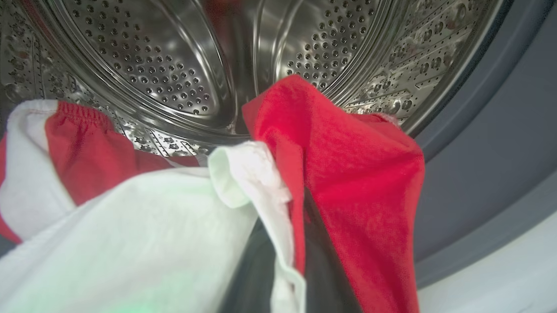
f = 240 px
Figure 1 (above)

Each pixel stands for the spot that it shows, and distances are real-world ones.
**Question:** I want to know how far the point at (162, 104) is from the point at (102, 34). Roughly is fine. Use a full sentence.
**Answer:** The distance from the point at (162, 104) to the point at (102, 34) is 121 mm.

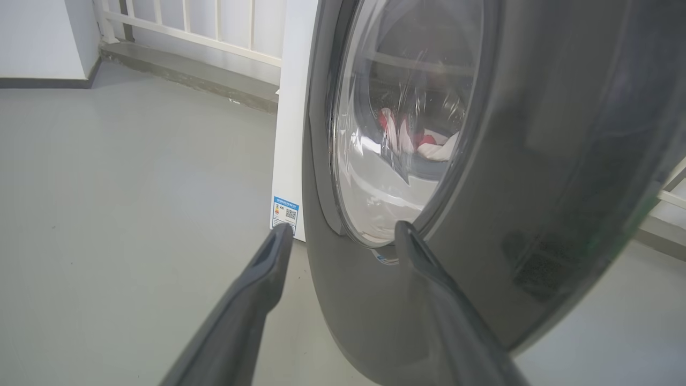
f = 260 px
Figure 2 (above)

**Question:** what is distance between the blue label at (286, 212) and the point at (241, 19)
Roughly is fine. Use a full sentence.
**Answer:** The Euclidean distance from the blue label at (286, 212) to the point at (241, 19) measures 1105 mm.

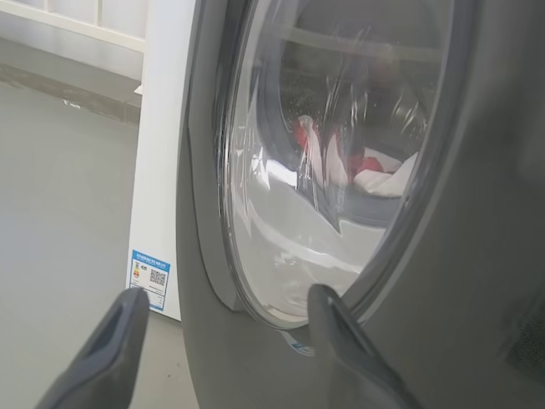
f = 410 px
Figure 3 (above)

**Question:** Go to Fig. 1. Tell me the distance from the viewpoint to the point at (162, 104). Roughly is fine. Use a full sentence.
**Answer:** The range from the camera to the point at (162, 104) is 414 mm.

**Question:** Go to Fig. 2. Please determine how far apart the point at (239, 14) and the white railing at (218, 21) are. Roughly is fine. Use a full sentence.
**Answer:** Measured point to point, the point at (239, 14) and the white railing at (218, 21) are 124 mm apart.

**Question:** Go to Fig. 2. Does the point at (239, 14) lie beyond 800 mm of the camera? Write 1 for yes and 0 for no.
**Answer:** 1

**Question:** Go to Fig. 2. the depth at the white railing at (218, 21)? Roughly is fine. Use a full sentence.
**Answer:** The camera's distance to the white railing at (218, 21) comes out to 1226 mm.

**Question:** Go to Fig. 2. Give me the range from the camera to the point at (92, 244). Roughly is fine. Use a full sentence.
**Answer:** The point at (92, 244) has a depth from the camera of 588 mm.

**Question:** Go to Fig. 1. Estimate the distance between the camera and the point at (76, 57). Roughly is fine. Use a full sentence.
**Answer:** The distance from the camera to the point at (76, 57) is 350 mm.

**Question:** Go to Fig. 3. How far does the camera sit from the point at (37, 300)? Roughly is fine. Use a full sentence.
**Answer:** In camera coordinates, the point at (37, 300) has a depth of 656 mm.

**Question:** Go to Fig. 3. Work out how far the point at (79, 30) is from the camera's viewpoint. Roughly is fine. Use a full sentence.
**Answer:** The estimated depth of the point at (79, 30) from the camera is 1352 mm.

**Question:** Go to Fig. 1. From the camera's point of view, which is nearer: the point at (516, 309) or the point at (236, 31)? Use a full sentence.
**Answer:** Looking at the point at (516, 309) and the point at (236, 31), the camera sits closer to the point at (516, 309).

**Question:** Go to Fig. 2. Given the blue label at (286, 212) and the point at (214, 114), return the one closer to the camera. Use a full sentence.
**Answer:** Between the blue label at (286, 212) and the point at (214, 114), the lens is nearest to the blue label at (286, 212).

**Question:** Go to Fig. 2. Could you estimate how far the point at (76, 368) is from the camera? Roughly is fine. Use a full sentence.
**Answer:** The picture puts the point at (76, 368) at a depth of 406 mm.

